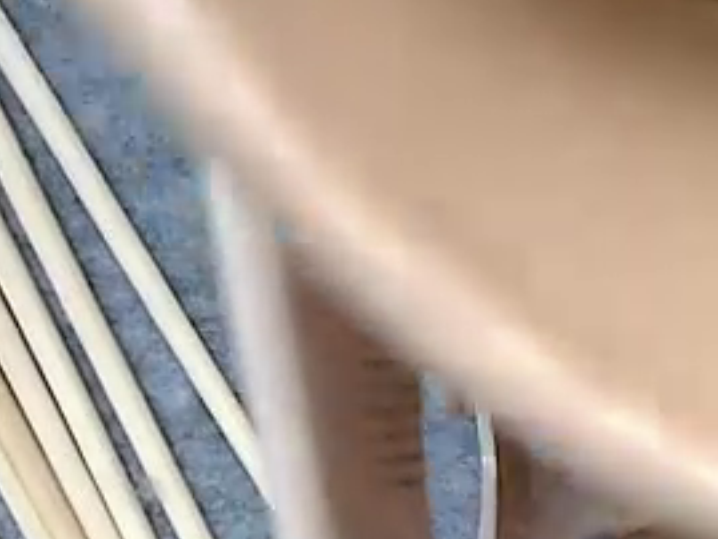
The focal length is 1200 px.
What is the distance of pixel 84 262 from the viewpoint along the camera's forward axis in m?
0.22

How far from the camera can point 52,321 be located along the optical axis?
222 millimetres

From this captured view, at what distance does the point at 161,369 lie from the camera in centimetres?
22.4

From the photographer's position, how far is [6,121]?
216 millimetres

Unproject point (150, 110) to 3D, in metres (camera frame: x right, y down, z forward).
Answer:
(-0.035, -0.027, 0.216)

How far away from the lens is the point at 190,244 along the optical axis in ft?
0.72

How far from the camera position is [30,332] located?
222 millimetres

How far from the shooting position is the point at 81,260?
22.1 cm

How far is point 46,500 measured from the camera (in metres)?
0.23

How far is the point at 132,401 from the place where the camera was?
22.4cm
